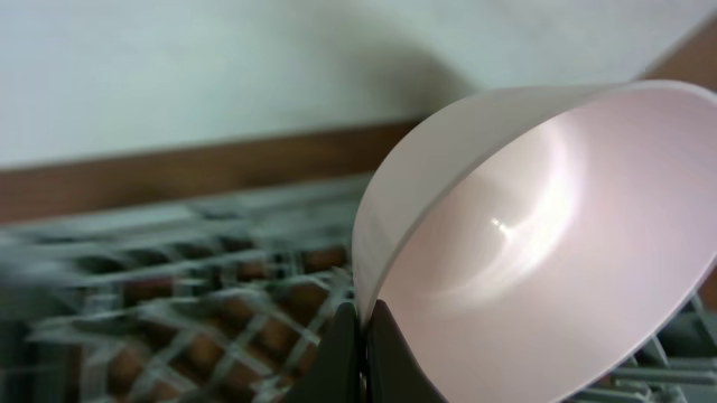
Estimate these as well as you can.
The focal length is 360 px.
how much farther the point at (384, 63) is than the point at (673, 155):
199 millimeters
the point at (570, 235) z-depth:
145 millimeters
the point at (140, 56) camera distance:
249 millimeters
